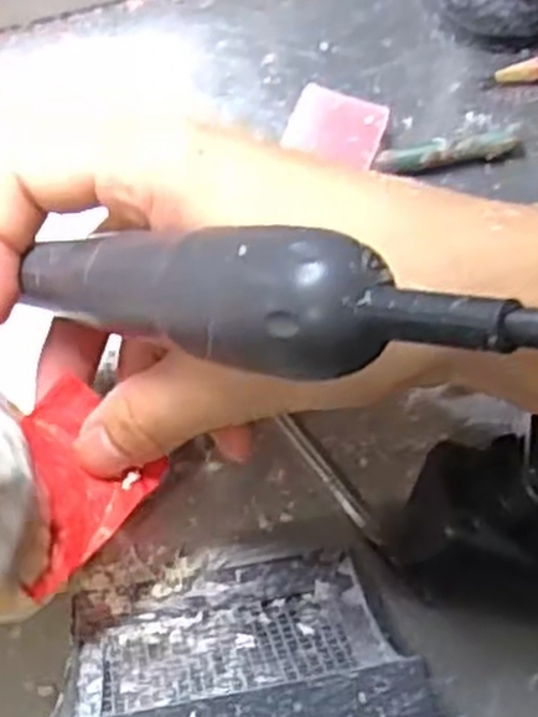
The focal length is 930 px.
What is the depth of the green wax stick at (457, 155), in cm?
30.8
